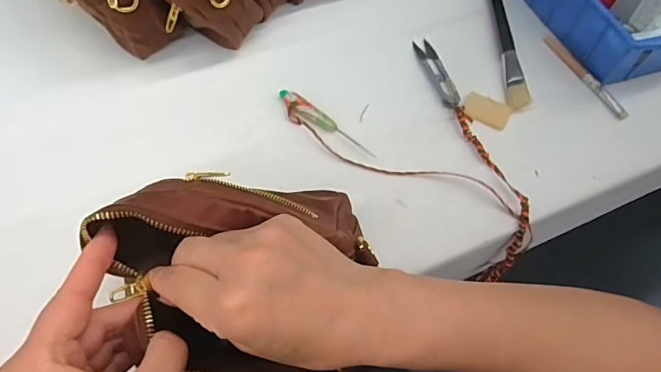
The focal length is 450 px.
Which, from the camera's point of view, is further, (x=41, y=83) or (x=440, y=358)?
(x=41, y=83)

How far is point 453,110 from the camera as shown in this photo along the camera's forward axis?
1.499ft

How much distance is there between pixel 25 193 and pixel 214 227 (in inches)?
10.44

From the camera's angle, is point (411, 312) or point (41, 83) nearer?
point (411, 312)

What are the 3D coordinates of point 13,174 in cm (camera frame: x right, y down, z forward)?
(-29.0, -1.0, 42.0)

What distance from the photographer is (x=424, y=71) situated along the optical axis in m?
0.495

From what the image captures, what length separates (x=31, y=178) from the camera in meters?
0.422

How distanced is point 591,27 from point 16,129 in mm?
591

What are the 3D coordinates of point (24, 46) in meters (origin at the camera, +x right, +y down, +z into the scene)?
(-0.324, -0.147, 0.494)

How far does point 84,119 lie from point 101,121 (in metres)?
0.016

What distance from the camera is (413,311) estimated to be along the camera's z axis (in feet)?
0.777

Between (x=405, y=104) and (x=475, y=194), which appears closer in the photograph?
(x=475, y=194)

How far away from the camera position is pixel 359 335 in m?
0.227

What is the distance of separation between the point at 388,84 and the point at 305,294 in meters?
0.317

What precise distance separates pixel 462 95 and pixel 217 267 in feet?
1.124

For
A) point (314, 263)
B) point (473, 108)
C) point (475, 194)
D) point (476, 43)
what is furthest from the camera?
point (476, 43)

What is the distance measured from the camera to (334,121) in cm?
44.7

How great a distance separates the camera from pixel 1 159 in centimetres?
42.4

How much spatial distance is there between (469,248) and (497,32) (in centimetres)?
27.4

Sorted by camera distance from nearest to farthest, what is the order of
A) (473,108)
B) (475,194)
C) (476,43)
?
(475,194) → (473,108) → (476,43)

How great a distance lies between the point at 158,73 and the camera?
1.611 ft

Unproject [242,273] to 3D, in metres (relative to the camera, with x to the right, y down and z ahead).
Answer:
(-0.040, 0.040, 0.205)

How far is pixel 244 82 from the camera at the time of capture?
0.480 metres
